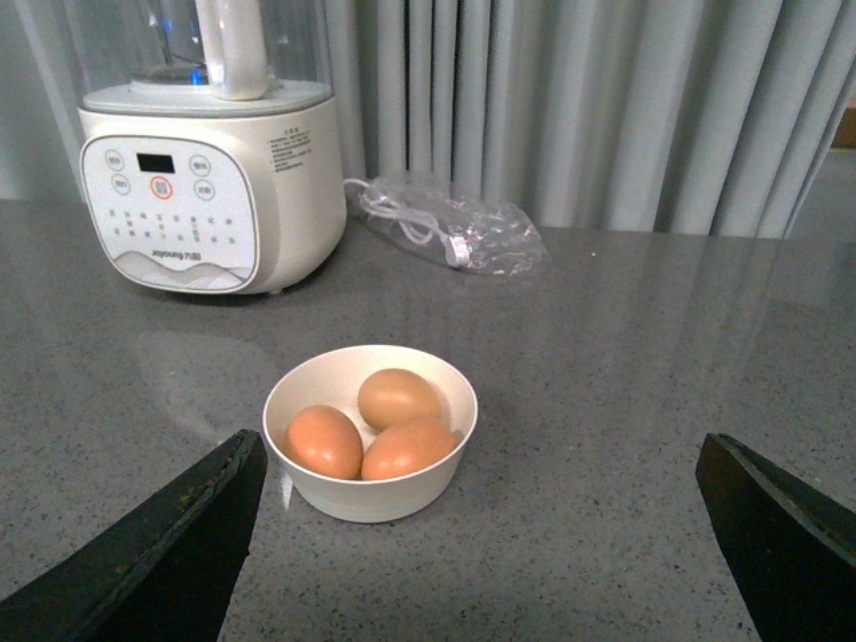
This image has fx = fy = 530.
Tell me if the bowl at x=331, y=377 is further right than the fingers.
no
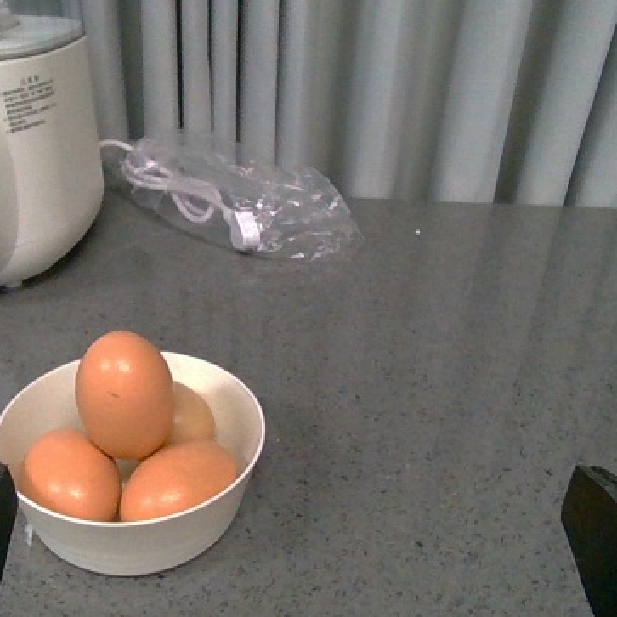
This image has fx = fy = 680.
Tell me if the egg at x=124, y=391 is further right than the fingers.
no
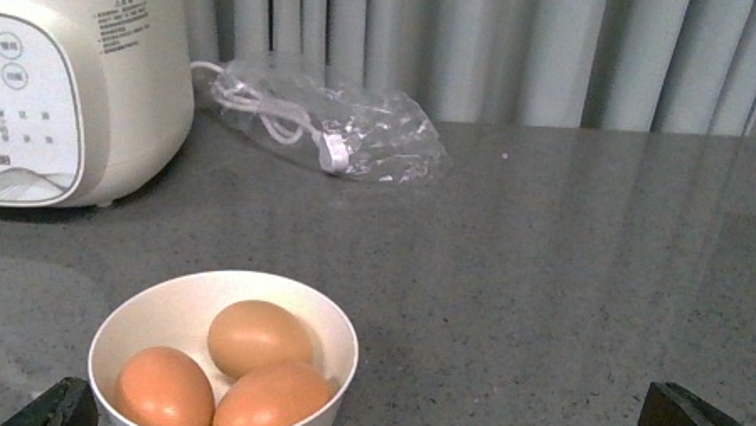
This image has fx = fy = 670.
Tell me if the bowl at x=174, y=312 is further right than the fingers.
no
